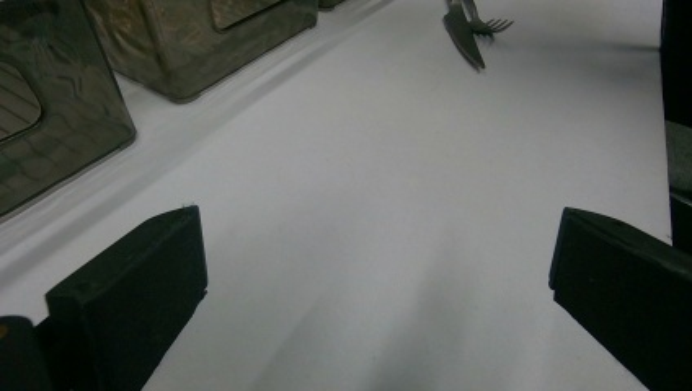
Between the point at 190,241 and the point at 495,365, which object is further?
the point at 495,365

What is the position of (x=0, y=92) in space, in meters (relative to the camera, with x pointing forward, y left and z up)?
(0.130, 0.127, 0.038)

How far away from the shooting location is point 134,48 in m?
0.196

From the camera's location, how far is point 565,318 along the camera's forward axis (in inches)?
5.63

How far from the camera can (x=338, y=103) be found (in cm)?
22.8

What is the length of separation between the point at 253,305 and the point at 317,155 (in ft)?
0.292

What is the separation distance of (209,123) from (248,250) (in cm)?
9.2

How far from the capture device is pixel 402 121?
0.727ft

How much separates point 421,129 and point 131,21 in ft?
0.555

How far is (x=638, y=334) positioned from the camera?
0.065 metres

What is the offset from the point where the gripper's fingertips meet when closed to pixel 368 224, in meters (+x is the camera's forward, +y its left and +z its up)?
(0.053, -0.001, -0.006)

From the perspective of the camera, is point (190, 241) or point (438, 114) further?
point (438, 114)

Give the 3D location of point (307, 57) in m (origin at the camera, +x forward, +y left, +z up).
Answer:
(0.262, 0.029, 0.102)

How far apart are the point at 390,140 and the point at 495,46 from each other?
16.8 cm

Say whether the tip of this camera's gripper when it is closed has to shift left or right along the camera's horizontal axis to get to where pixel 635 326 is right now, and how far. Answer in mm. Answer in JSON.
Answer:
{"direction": "right", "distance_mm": 45}

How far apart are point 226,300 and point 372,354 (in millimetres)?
59

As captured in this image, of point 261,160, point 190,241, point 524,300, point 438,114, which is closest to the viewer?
point 190,241

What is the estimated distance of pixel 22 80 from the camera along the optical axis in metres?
0.134

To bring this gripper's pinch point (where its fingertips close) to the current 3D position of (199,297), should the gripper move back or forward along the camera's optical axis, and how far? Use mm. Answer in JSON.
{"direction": "back", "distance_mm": 26}

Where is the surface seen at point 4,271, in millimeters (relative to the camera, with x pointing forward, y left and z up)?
(136, 132, -29)

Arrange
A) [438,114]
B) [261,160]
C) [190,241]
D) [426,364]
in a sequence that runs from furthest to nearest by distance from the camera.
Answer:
[438,114] > [261,160] > [426,364] > [190,241]

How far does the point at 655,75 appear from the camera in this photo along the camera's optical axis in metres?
0.290

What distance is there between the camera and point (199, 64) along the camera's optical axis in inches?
8.11

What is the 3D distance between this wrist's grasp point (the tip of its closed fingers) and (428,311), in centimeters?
5.3

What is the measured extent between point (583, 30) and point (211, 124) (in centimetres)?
35.7

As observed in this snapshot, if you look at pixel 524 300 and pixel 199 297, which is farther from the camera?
pixel 524 300

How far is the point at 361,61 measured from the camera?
0.873 feet
